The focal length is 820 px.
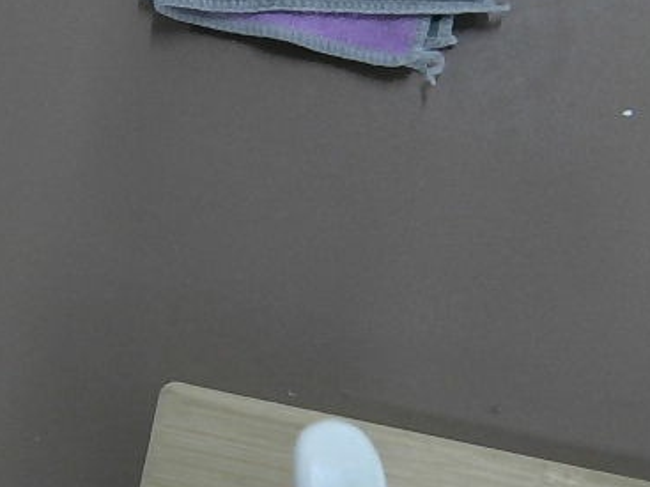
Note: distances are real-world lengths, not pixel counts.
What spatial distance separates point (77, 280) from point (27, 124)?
2.60 inches

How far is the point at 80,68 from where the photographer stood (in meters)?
0.32

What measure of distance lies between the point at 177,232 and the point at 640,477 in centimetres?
19.3

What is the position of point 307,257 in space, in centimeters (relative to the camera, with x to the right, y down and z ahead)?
(-0.7, 0.5, 31.5)

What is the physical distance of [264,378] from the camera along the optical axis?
311mm

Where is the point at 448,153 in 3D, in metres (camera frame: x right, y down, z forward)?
(0.047, -0.035, 0.317)

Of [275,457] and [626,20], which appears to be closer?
[275,457]

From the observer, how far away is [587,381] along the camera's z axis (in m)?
0.31

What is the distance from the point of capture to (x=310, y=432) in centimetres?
15.7

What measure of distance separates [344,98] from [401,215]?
0.166 ft

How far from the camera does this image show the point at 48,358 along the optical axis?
313 millimetres

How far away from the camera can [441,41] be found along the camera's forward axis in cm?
31.6

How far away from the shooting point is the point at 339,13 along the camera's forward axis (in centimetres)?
31.4

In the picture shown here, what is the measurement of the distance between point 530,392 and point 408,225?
0.250ft

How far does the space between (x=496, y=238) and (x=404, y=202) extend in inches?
1.45

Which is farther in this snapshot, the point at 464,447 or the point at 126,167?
the point at 126,167

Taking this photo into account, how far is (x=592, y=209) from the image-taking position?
0.31 meters

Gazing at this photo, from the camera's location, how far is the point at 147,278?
31.5 cm

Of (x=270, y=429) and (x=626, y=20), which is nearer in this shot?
(x=270, y=429)

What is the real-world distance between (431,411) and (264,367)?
0.06m

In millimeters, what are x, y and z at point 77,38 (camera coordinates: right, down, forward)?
(-100, -83, 323)
